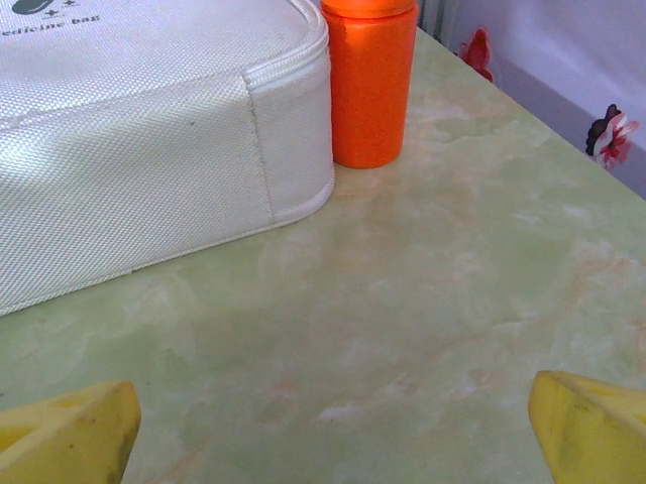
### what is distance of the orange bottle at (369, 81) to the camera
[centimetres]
Approximately 20.5 cm.

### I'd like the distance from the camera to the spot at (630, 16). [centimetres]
Roughly 26.2 cm.

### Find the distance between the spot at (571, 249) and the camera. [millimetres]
Maybe 205 mm.

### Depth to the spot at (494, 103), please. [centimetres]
About 30.2 cm.

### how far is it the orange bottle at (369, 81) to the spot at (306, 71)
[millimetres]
Just about 48 mm.

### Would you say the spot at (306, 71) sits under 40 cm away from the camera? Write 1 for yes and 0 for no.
1

